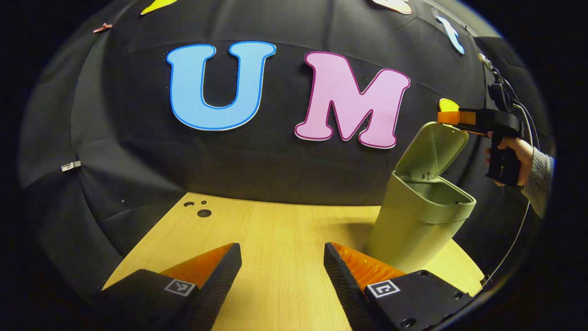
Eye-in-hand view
Check which of the green desktop bin at (414, 228) and the spot at (257, 231) is farther from the camera.
spot at (257, 231)
Check if the wooden table at (279, 302) is closer to camera than the spot at (346, 69). Reply YES or NO.
YES
what is distance of the spot at (244, 113) to the camera
Report lengths in cm. Leave out the unit.
46.8
I want to know how far the wooden table at (279, 302) is from the green desktop bin at (414, 228). Report lengths in cm. Leave out the unit.
32.8
